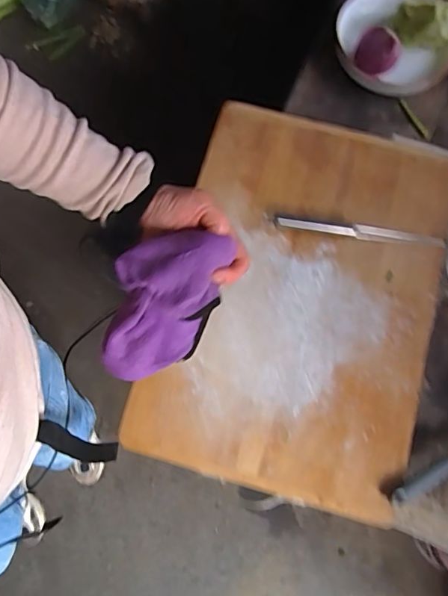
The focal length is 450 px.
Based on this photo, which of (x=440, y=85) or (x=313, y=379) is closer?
(x=313, y=379)

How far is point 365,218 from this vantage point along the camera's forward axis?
0.767 meters

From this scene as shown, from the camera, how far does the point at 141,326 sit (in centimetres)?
44.9

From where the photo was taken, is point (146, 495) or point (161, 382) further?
point (146, 495)

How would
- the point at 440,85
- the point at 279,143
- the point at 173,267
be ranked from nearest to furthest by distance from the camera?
the point at 173,267, the point at 279,143, the point at 440,85

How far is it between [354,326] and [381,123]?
1.226 feet

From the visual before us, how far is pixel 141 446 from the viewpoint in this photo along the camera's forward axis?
0.567 metres

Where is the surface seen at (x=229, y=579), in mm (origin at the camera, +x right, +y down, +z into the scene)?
(17, 764, 1119)

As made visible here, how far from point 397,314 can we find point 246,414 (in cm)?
27.3

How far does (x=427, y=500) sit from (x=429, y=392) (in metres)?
0.153

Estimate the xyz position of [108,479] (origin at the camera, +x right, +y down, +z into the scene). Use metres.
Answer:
(-0.327, 0.516, 1.175)

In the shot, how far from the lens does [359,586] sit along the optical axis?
1164 mm

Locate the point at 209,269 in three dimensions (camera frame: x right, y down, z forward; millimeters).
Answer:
(-15, -23, 418)

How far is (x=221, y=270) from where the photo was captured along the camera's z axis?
43.6 cm

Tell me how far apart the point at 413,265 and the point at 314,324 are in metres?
0.179

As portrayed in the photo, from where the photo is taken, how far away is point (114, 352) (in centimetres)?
45.8

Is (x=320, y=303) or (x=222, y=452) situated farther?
(x=320, y=303)

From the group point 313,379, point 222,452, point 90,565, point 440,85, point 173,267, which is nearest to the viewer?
point 173,267

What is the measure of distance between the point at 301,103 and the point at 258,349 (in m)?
0.444

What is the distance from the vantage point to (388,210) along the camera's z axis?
0.768 meters

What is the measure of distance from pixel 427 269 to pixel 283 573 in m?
0.921

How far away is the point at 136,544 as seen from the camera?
111.8 centimetres

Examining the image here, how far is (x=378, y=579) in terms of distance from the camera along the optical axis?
117.1 cm
